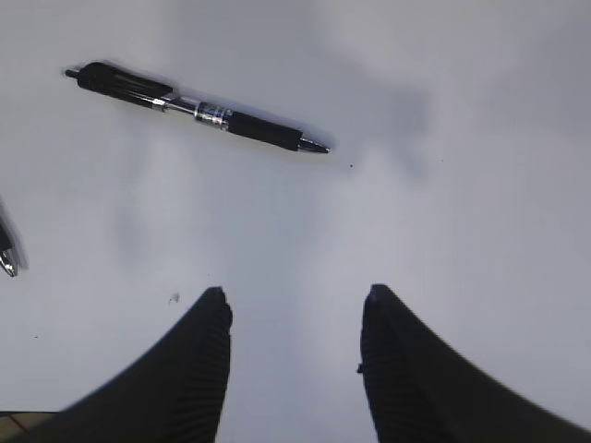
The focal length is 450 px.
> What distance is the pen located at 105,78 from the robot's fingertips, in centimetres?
18.3 cm
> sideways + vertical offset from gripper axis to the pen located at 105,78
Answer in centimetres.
9.6 cm left; 3.4 cm up
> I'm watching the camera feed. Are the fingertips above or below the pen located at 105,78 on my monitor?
below
